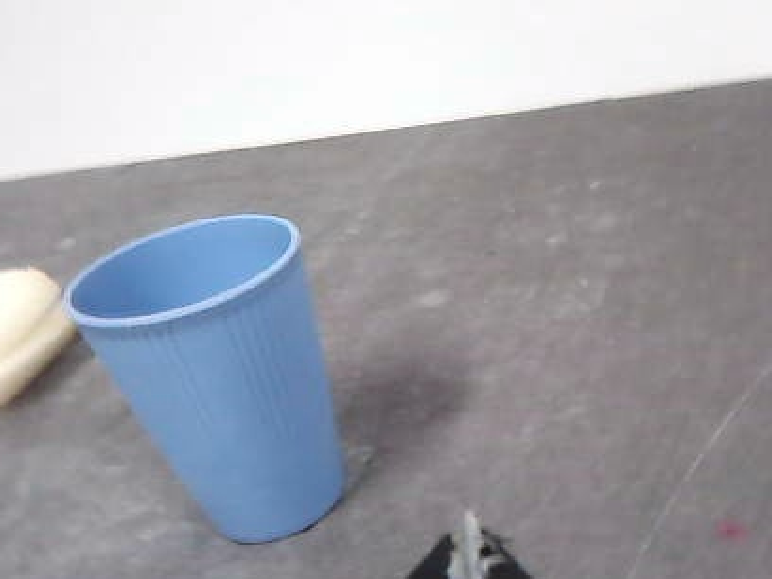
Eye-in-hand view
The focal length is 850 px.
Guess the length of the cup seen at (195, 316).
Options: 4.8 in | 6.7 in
4.8 in
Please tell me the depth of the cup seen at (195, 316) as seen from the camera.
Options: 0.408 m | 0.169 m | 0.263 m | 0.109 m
0.263 m
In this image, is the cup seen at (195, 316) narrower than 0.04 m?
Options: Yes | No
No
